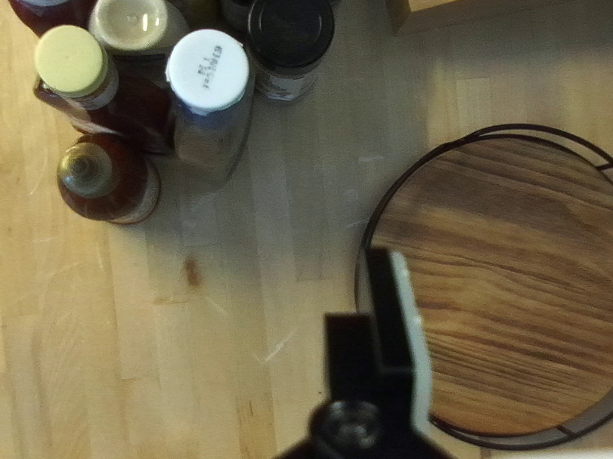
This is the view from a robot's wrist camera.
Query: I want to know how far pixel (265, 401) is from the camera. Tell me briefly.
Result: The depth is 61.4 cm.
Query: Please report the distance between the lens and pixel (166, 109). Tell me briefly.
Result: 50.6 cm, roughly.
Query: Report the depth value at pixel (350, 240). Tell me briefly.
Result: Pixel (350, 240) sits about 62.5 cm away.
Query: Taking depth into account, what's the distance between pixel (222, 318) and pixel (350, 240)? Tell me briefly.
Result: Straight line: 11.7 cm.
